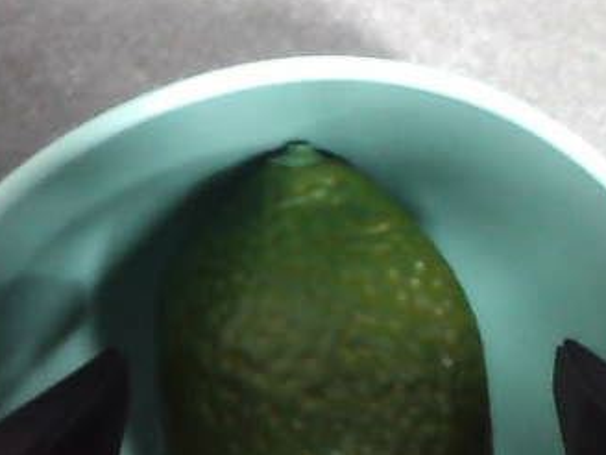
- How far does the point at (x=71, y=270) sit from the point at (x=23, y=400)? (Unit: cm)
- 2.3 cm.
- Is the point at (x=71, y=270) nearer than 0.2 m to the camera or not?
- Yep.
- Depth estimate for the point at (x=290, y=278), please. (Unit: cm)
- 11.4 cm.
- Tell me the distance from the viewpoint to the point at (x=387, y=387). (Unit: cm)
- 11.0 cm.
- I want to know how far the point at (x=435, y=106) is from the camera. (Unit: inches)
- 4.6 in.
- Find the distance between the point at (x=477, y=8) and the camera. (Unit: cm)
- 17.5 cm.
